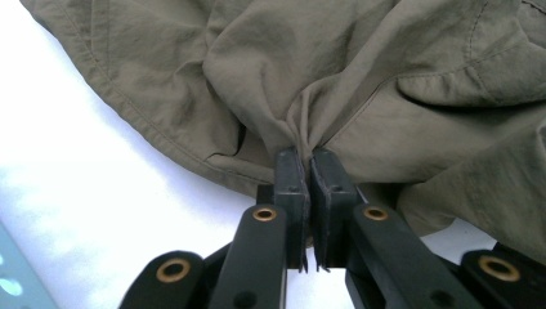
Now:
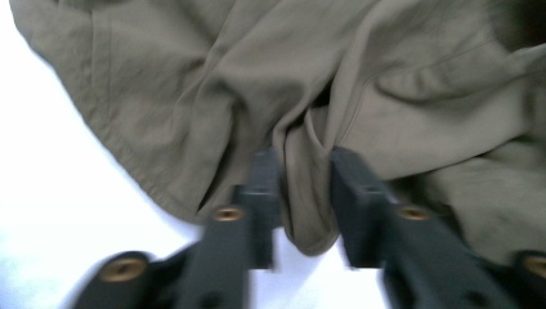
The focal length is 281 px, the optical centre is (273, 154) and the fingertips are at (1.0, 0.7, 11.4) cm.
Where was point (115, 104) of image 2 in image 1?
[114, 67]
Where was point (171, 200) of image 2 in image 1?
[177, 147]
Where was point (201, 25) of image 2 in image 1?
[196, 0]
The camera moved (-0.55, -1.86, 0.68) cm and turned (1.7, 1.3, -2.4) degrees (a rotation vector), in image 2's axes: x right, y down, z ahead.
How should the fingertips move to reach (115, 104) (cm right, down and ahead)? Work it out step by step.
Same point in image 1: (114, 67)
Lens distortion: small
With the camera's turn undone = (114, 67) rotated by (-1.7, -1.3, 2.4) degrees = (111, 68)
Parallax in y = 68 - 104 = -36 px
Pixels from centre = 68 - 154 = -86 px
Depth = (focal length * move down - pixels from centre * move ahead) / parallax = (281 * (-1.86) - (-86) * 0.68) / (-36) = (-522.66 - (-58.48)) / (-36) = -464.18 / (-36) = 12.9 cm
Right of the camera = (x - centre x) * depth / focal length = (115 - 273) * 12.9 / 281 = -7.3 cm
Down from the camera = (y - centre y) * depth / focal length = (104 - 154) * 12.9 / 281 = -2.3 cm
From the fingertips = (right, down, depth) - fingertips = (-7.3, -2.3, 12.9) - (1.0, 0.7, 11.4) = (-8.3, -3.0, 1.5) cm
Between the fingers? no
